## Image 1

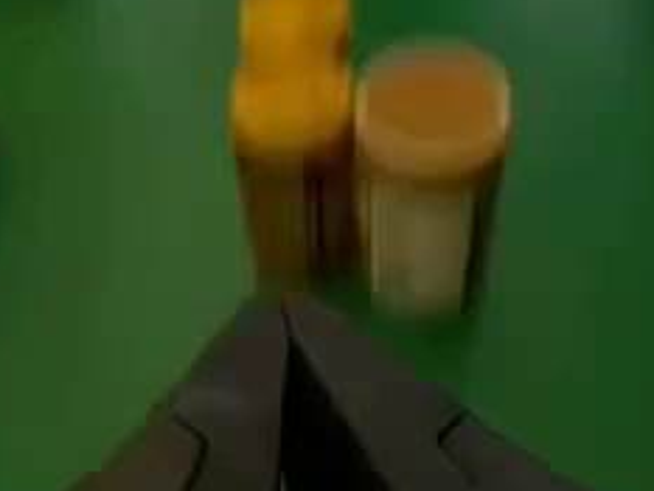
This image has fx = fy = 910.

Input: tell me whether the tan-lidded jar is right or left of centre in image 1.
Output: right
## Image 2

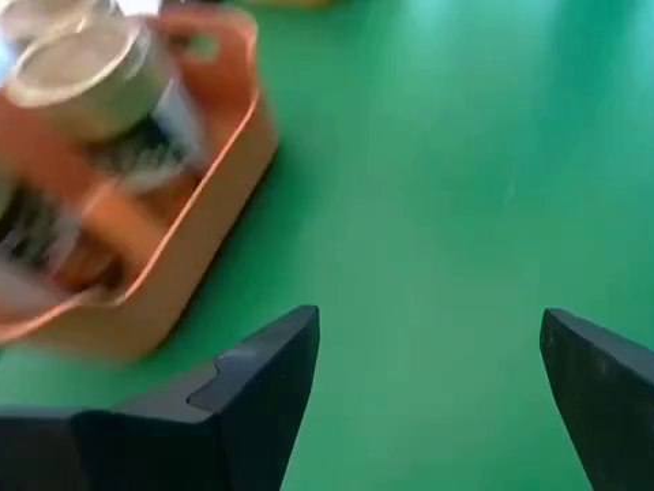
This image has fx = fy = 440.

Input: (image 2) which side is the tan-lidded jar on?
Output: left
